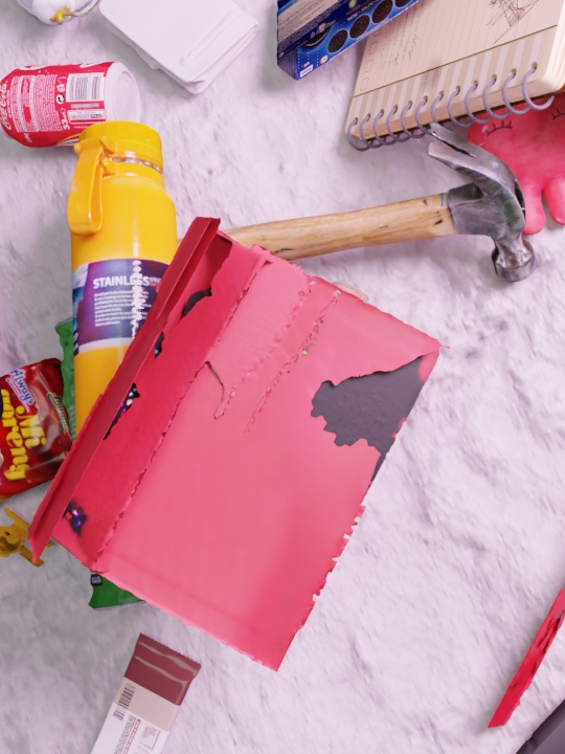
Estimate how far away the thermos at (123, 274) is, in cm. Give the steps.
Edges: (93, 124), (103, 392)
Real span across the line of sight: about 18.7 cm
Apparent span = sqrt((103 - 93)^2 + (392 - 124)^2) = 268 px
Focal length: about 960 px
Distance = focal length * real span / apparent span = 960 * 18.7 / 268 = 67.0 cm
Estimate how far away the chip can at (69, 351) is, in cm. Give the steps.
Edges: (55, 327), (122, 606)
Real span across the line of sight: about 21.7 cm
Apparent span = sqrt((122 - 55)^2 + (606 - 327)^2) = 287 px
Distance = focal length * real span / apparent span = 960 * 21.7 / 287 = 72.6 cm
